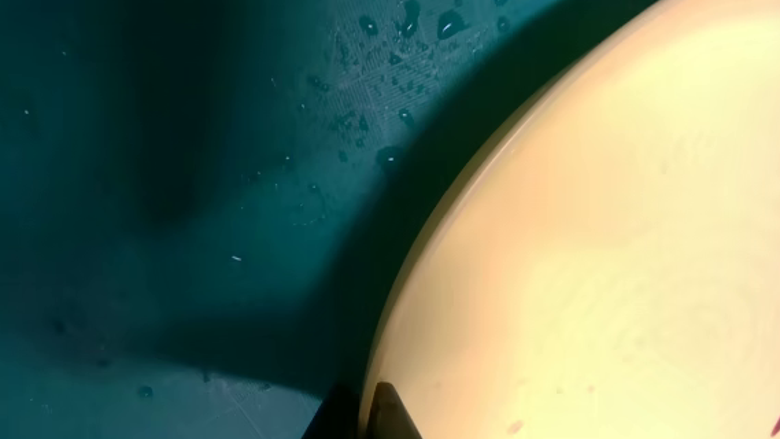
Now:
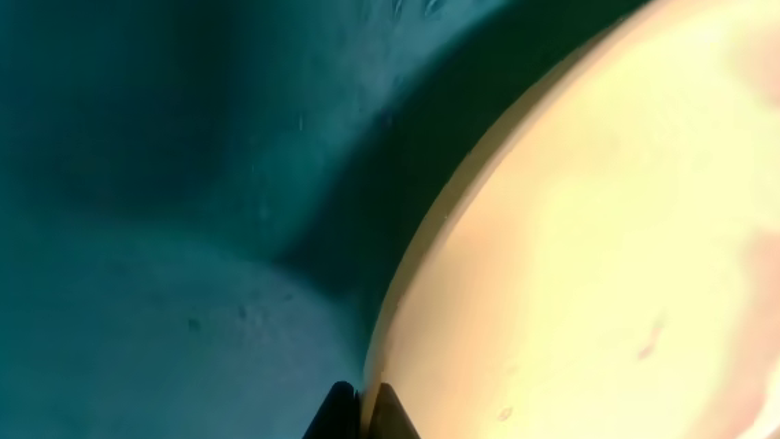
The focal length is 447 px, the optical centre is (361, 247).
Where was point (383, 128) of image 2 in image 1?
[386, 167]
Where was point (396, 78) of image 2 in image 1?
[405, 112]
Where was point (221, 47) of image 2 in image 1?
[198, 63]
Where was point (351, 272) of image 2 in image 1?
[341, 331]
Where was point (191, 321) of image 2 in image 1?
[144, 388]
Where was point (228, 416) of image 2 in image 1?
out of view
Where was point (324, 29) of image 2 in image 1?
[324, 50]
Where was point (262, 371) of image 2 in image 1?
out of view
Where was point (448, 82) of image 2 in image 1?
[463, 120]
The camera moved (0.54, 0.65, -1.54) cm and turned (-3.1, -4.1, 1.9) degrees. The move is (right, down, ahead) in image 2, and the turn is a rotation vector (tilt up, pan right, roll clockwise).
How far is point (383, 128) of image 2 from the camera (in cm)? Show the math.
Same point in image 1: (386, 167)
Lens distortion: small
Corrected for the turn = (386, 167) rotated by (3.1, 4.1, -1.9) degrees = (416, 140)
Parallax in x = 416 - 383 = 33 px
Pixels from centre = 416 - 361 = 55 px
Depth = (focal length * move right - pixels from centre * move ahead) / parallax = (447 * 0.54 - 55 * (-1.54)) / 33 = (241.38 - (-84.7)) / 33 = 326.08 / 33 = 9.9 cm
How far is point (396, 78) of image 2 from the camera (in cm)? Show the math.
Same point in image 1: (405, 112)
Lens distortion: small
Corrected for the turn = (405, 112) rotated by (3.1, 4.1, -1.9) degrees = (434, 82)
Parallax in x = 434 - 396 = 38 px
Pixels from centre = 434 - 361 = 73 px
Depth = (focal length * move right - pixels from centre * move ahead) / parallax = (447 * 0.54 - 73 * (-1.54)) / 38 = (241.38 - (-112.42)) / 38 = 353.8 / 38 = 9.3 cm
